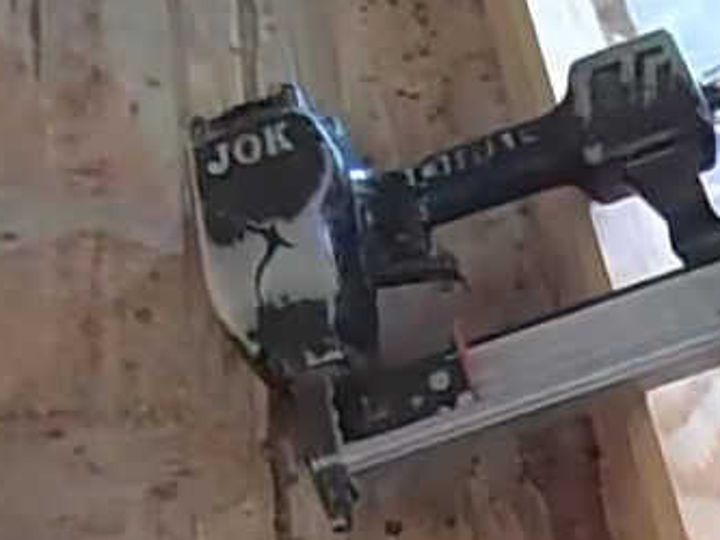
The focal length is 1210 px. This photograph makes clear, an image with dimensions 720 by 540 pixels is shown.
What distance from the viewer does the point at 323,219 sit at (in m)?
0.540

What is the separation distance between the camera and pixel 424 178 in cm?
56.0

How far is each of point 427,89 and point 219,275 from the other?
23.8 cm

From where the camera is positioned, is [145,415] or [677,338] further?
[145,415]

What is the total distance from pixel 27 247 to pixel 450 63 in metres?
0.271

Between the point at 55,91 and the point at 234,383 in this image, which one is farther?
the point at 55,91

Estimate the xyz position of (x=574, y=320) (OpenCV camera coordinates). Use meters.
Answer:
(0.092, 0.022, 0.514)

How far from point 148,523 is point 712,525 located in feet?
0.788

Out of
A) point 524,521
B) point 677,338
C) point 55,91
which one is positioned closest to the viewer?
point 677,338

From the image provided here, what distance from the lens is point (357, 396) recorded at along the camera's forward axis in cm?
52.5

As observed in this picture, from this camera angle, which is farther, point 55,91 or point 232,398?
point 55,91

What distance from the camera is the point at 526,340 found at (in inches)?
20.30

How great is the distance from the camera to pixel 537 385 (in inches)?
19.53

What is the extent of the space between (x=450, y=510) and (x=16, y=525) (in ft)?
0.624

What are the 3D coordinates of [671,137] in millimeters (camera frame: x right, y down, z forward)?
(139, -60, 535)

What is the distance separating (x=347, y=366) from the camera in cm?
52.3

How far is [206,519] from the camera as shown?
539 millimetres

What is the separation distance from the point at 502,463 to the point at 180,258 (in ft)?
0.653

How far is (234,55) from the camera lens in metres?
0.727

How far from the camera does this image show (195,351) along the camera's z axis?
0.590 m

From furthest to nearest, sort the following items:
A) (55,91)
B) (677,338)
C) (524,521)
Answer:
(55,91) > (524,521) > (677,338)

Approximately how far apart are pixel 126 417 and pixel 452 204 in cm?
18.1

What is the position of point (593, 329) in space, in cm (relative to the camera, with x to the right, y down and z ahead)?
(9.9, 2.5, 50.7)
